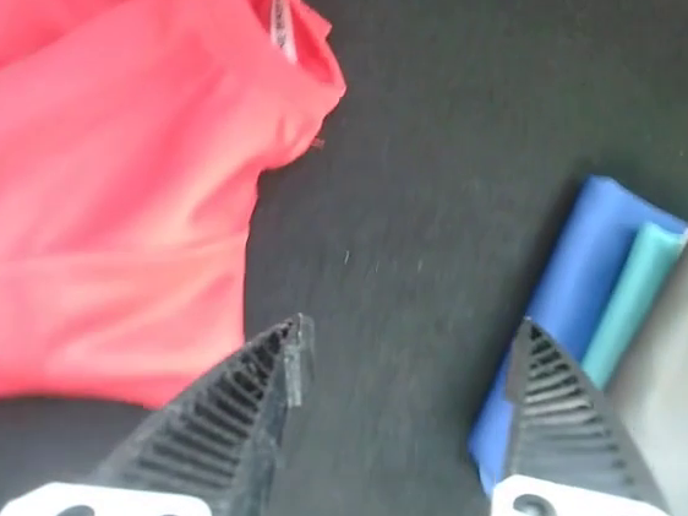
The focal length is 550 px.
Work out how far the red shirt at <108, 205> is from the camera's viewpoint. The red shirt at <108, 205> sits about 22.7 centimeters away.
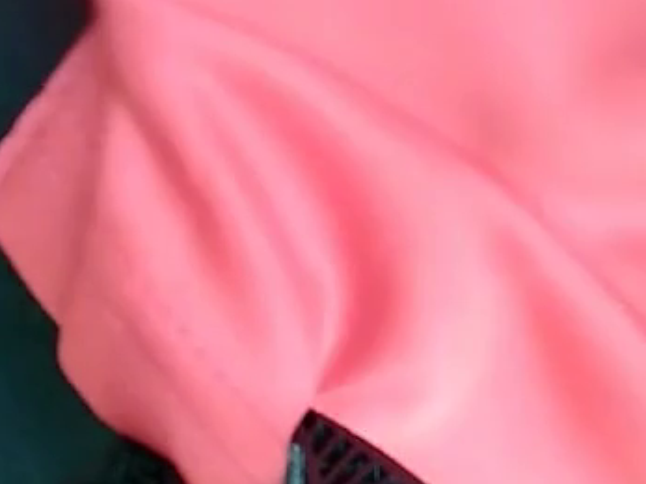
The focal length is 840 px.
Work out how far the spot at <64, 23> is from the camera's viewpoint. The spot at <64, 23> sits about 11.9 centimeters away.
